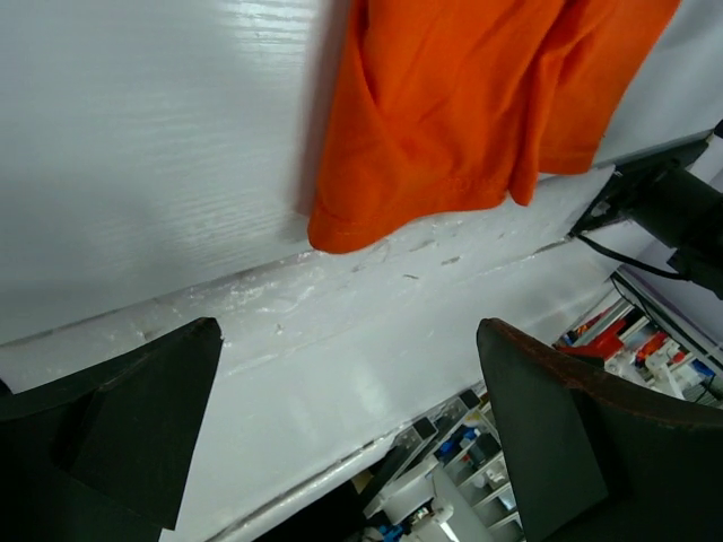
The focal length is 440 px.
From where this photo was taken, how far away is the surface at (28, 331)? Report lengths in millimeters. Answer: 143
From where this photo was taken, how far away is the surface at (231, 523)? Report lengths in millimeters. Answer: 518
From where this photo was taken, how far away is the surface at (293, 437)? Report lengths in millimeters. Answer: 403
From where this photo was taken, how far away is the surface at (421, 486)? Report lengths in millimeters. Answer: 928
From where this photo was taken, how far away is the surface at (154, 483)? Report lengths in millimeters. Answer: 101
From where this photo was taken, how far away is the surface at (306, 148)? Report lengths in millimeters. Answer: 154
